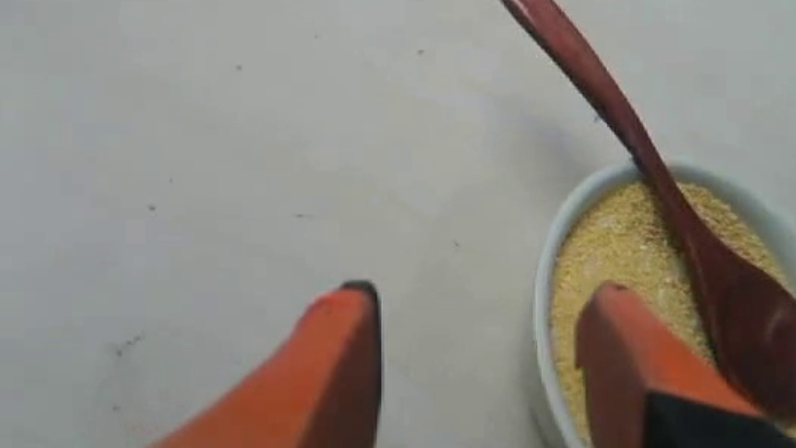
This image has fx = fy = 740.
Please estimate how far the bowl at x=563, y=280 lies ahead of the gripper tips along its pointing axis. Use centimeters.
roughly 9 centimeters
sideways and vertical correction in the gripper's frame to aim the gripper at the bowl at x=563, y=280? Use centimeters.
right by 2 centimeters and down by 5 centimeters
